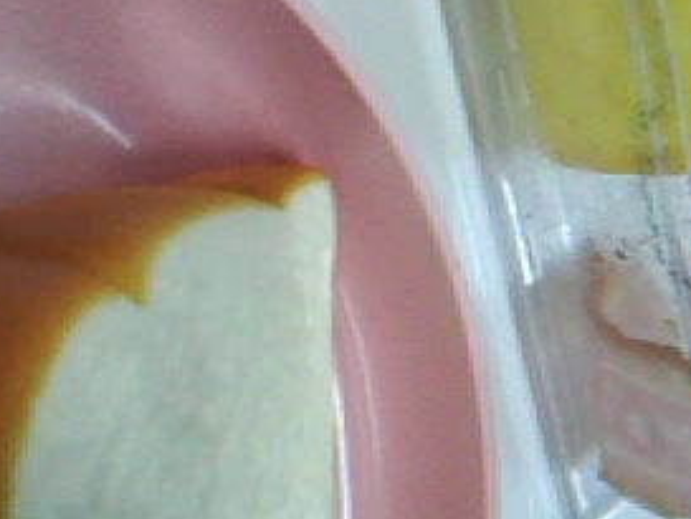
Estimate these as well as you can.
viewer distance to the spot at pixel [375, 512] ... 9 inches.
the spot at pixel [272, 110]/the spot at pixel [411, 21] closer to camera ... The spot at pixel [272, 110].
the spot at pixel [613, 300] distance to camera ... 10 inches.
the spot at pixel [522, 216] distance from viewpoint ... 11 inches.
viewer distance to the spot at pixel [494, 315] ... 11 inches.
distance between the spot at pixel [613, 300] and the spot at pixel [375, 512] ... 3 inches.
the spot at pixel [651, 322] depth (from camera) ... 10 inches.
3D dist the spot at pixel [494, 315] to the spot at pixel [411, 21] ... 3 inches.
